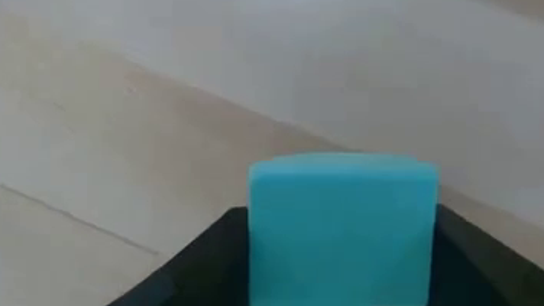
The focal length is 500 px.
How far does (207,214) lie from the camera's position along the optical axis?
12.9 cm

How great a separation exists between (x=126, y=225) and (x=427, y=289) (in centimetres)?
7.9

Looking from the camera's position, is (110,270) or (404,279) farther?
(110,270)

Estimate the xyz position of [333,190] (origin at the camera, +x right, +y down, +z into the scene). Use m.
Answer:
(0.012, 0.007, 0.096)

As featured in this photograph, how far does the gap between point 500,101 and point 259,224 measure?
6.6cm

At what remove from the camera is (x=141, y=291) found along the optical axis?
0.07 meters

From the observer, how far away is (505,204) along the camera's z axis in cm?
11.9

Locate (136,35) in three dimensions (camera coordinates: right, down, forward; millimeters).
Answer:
(-35, -30, 127)

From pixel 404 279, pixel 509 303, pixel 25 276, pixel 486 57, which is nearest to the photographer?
pixel 509 303

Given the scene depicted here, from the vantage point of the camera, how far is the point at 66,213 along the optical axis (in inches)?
5.27

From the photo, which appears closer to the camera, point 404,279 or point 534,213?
point 404,279

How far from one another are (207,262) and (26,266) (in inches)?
3.28

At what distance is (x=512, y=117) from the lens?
4.62 inches

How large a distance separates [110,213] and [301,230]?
6.0 centimetres

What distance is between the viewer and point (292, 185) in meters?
0.10

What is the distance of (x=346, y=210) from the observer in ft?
0.31

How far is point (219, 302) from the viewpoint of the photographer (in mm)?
78

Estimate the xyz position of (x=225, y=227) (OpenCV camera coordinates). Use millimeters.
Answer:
(-9, 14, 95)

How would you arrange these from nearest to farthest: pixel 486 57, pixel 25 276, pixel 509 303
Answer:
pixel 509 303
pixel 486 57
pixel 25 276

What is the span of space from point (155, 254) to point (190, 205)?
17 millimetres

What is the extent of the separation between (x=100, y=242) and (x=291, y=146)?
58 mm

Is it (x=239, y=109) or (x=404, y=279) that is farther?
(x=239, y=109)

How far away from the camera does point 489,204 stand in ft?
0.39
